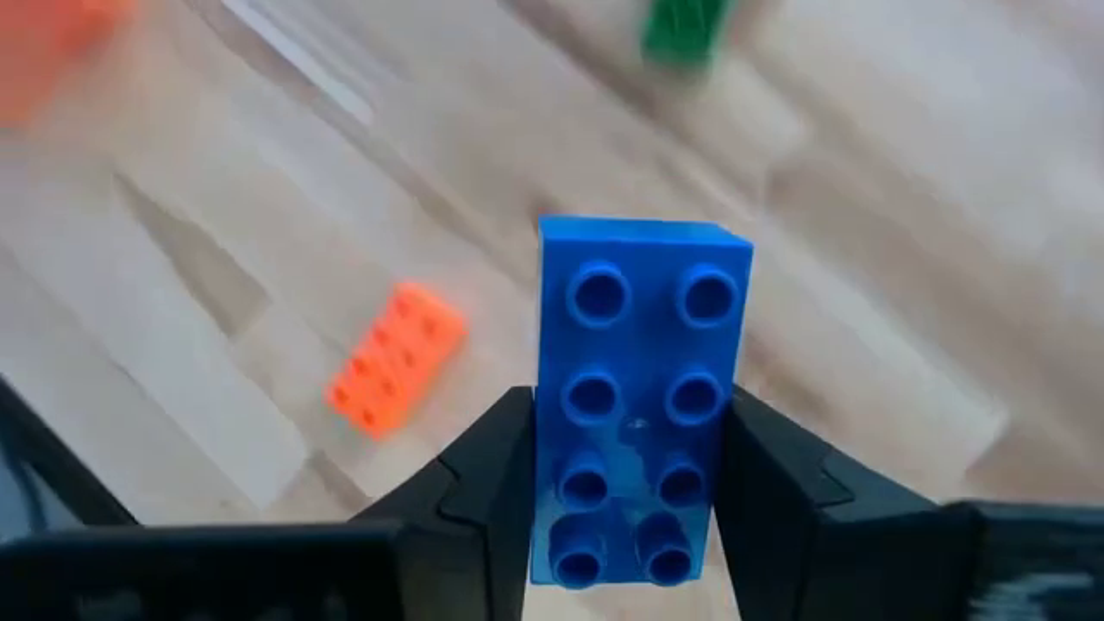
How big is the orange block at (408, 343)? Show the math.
True size ≈ 6.6 cm
Edge pixels: (354, 423), (438, 301)
Apparent size = sqrt((438 - 354)^2 + (423 - 301)^2) = 148 px
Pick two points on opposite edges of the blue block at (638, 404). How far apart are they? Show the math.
True size ≈ 3.1 cm
Edge pixels: (537, 401), (725, 407)
Apparent size = sqrt((725 - 537)^2 + (407 - 401)^2) = 188 px
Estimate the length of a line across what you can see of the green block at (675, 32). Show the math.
True size ≈ 3.3 cm
Edge pixels: (644, 32), (721, 32)
Apparent size = 721 - 644 = 77 px
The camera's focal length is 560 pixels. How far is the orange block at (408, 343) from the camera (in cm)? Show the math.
Depth = focal length * true size / apparent size = 560 * 6.6 / 148 = 25.0 cm
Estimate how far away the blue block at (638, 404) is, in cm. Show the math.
Depth = focal length * true size / apparent size = 560 * 3.1 / 188 = 9.2 cm
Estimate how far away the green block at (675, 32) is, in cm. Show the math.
Depth = focal length * true size / apparent size = 560 * 3.3 / 77 = 24.0 cm
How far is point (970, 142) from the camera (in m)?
0.24
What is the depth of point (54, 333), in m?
0.29
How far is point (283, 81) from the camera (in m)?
0.28
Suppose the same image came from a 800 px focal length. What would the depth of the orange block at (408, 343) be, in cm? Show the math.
Depth = focal length * true size / apparent size = 800 * 6.6 / 148 = 35.7 cm
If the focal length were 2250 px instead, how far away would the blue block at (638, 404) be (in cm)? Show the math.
Depth = focal length * true size / apparent size = 2250 * 3.1 / 188 = 37.1 cm
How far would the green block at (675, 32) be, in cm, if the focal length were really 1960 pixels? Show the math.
Depth = focal length * true size / apparent size = 1960 * 3.3 / 77 = 84.0 cm
